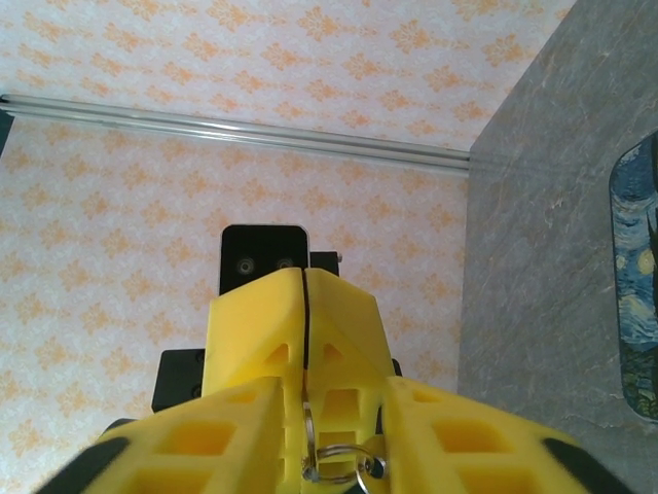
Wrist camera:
How far into the scene is the point at [311, 209], counting from the camera, in inches?
It's about 31.1 inches away.

Distance of the point at [249, 143] relative to the point at [179, 226], in inches?
Best guess: 8.6 inches.

Which is at a greater distance from the camera, the point at [528, 443] or the point at [249, 143]?
It's the point at [249, 143].

